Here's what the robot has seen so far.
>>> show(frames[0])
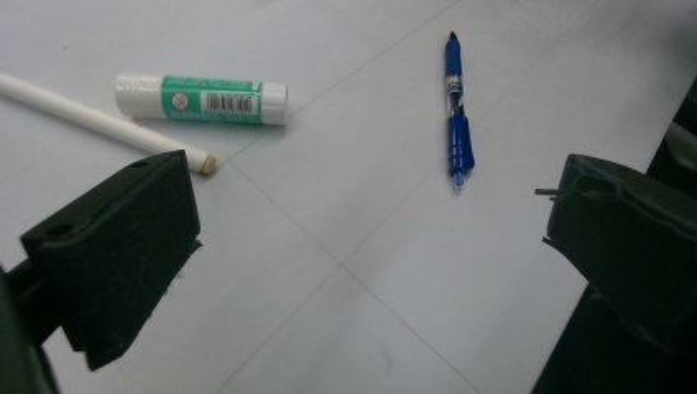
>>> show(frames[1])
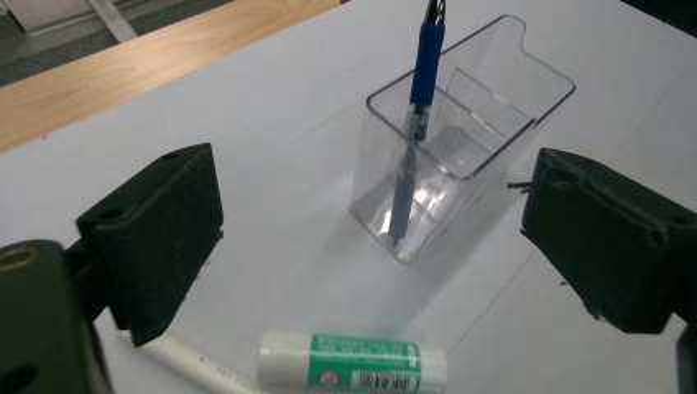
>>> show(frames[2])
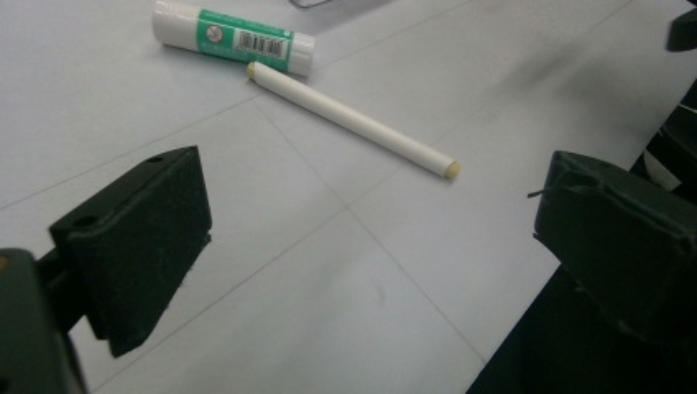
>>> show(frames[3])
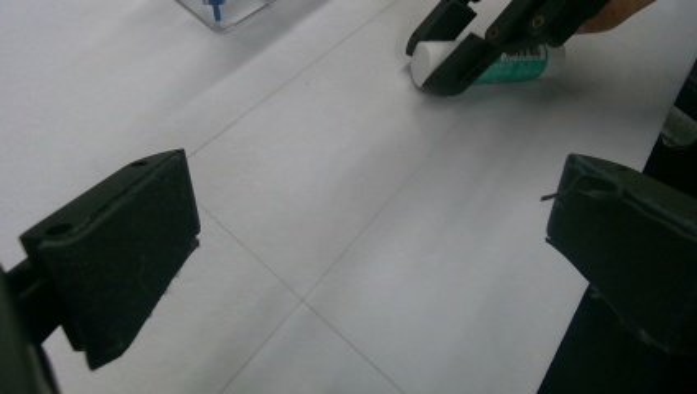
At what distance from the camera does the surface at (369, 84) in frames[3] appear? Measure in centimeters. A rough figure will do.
Around 22cm.
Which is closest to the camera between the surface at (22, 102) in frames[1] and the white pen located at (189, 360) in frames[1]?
The white pen located at (189, 360) in frames[1].
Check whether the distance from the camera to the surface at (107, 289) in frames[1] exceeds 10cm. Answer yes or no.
No.
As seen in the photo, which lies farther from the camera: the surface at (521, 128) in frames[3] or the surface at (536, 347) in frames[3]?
The surface at (521, 128) in frames[3].
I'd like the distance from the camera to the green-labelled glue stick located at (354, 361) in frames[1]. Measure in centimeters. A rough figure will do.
Around 18cm.
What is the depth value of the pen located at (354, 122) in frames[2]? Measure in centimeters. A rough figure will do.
Around 22cm.
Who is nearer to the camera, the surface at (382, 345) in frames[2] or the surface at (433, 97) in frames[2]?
The surface at (382, 345) in frames[2].
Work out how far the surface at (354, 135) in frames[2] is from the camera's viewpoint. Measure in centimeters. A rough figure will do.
Around 23cm.
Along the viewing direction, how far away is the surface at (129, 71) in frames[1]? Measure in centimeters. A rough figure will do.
Around 33cm.
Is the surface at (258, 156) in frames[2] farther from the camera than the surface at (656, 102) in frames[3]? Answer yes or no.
No.
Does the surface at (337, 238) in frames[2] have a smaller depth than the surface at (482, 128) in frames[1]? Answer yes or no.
Yes.
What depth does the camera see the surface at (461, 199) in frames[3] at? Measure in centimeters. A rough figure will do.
Around 20cm.
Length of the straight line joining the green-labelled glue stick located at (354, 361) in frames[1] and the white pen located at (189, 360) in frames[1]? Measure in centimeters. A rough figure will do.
Around 9cm.
